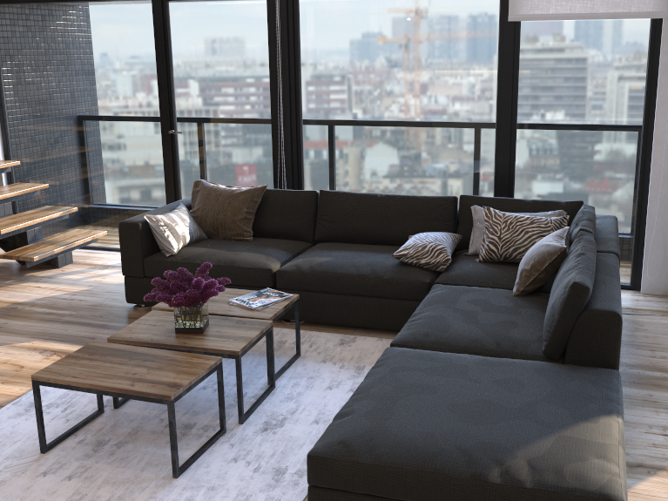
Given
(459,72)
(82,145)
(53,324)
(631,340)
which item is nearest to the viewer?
(631,340)

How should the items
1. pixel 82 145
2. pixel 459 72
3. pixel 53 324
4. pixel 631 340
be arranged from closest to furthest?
pixel 631 340, pixel 53 324, pixel 459 72, pixel 82 145

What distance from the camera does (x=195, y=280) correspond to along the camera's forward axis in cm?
351

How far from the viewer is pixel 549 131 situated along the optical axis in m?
5.19

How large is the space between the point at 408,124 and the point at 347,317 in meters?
1.66

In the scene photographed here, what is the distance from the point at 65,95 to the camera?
20.8ft

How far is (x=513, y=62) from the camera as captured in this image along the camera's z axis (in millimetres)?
5137

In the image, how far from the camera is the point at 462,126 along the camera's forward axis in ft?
17.6

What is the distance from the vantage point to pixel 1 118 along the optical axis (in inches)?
260

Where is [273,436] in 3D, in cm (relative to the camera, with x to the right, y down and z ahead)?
(-26, 80, 334)

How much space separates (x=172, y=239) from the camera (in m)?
4.96

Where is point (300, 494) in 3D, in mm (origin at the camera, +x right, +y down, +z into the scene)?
(-123, 912, 2905)

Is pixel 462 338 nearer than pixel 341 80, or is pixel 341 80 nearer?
pixel 462 338

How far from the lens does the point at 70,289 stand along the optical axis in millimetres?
5514

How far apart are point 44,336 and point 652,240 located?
388 cm

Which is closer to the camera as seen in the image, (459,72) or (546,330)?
(546,330)

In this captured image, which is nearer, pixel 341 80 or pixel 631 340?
pixel 631 340

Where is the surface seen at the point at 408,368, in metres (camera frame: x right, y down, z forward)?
(0.30, 0.48, 3.10)

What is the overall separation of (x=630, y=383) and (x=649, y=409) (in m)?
0.28

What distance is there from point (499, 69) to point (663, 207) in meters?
1.42

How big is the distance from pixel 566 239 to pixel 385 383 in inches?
66.0

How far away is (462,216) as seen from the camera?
4.95 m

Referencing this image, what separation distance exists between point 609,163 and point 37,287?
4.07m
